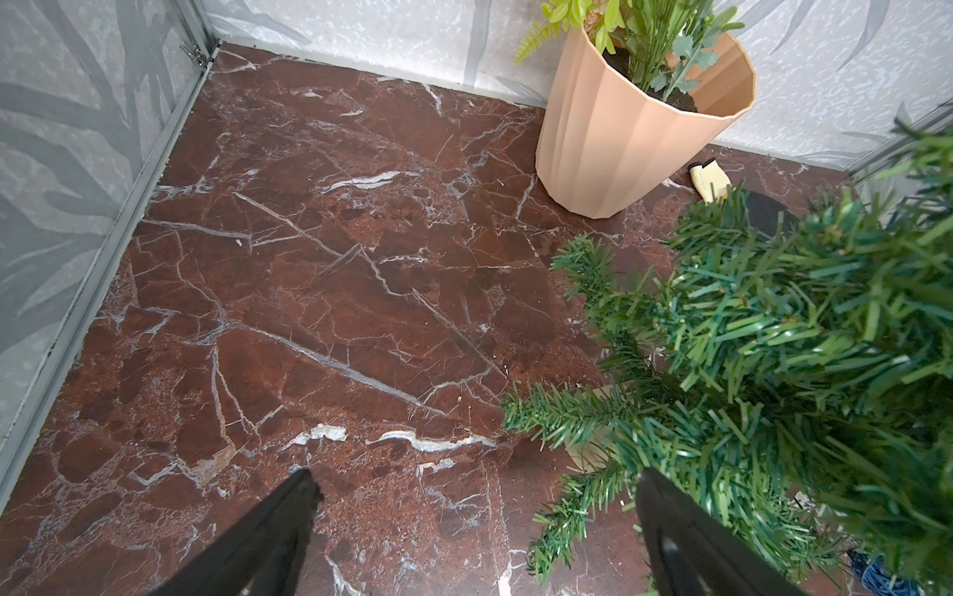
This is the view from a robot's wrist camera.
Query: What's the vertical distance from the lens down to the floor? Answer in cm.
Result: 35.3 centimetres
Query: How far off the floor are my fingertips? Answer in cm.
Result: 24.8 centimetres
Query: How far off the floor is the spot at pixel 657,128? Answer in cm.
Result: 16.3 centimetres
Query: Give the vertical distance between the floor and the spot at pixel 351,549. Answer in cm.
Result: 0.0 centimetres
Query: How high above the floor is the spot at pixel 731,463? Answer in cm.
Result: 22.6 centimetres
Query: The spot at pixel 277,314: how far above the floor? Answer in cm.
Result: 0.0 centimetres
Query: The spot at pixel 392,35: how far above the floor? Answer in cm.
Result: 2.9 centimetres
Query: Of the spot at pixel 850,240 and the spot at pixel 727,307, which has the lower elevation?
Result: The spot at pixel 727,307
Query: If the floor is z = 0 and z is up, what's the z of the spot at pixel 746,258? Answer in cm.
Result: 25.6 centimetres
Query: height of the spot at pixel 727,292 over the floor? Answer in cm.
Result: 25.1 centimetres
